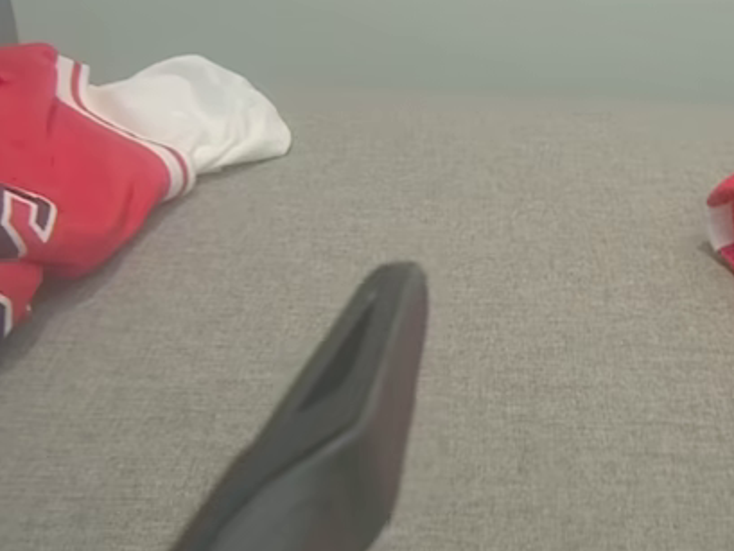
**I need the actual distance from the point at (108, 148) to the point at (593, 51), not the on-screen one. In mm, please. A rough figure will do. Return JSON.**
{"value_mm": 510}

**I need the actual distance from the point at (101, 537) to the point at (284, 275), not the on-screen one. In mm, please. A rough figure will do. Return JSON.**
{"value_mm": 112}

**I need the actual distance from the point at (101, 232) to the point at (316, 433), not the on-screen one. In mm, please. A rough figure will do. Return JSON.**
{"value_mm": 263}

**I'd like the distance from the camera to the point at (316, 433). In mm, please. A rough figure will do. Return JSON.**
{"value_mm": 82}

